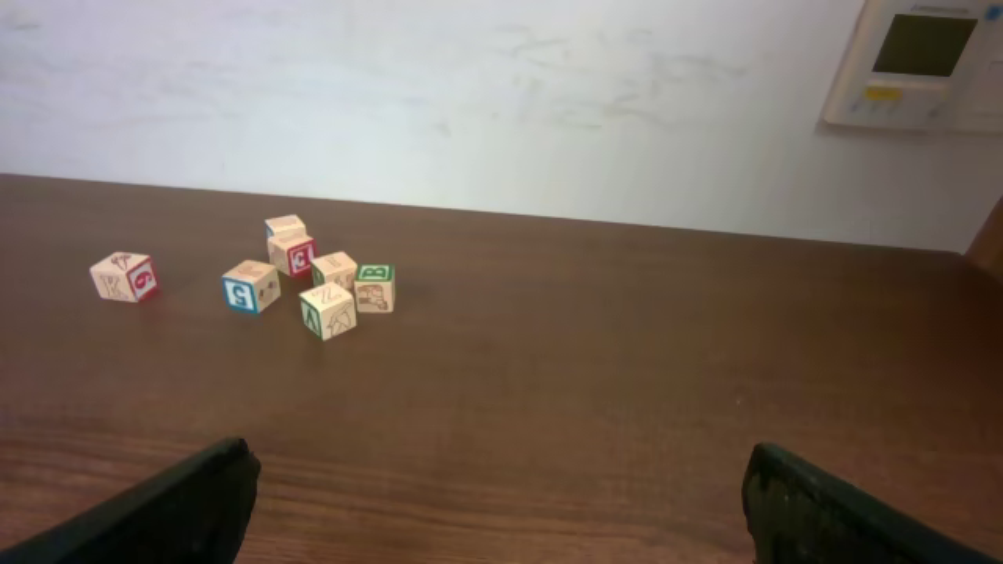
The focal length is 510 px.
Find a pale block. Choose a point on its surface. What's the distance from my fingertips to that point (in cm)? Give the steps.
Where the fingertips would meet: at (495, 467), depth ≈ 9.5 cm
Pale block: at (325, 300), depth ≈ 38.5 cm
Forward = object depth - fingertip depth = 38.5 - 9.5 = 29.0 cm
Right of the fingertips ≈ -13.0 cm
Down from the fingertips ≈ -2.0 cm
Total distance = sqrt(forward^2 + right^2 + down^2) = sqrt(29.0^2 + (-13.0)^2 + (-2.0)^2) = 31.8 cm
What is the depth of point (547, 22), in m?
0.517
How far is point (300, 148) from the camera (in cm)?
59.5
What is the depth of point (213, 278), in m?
0.457
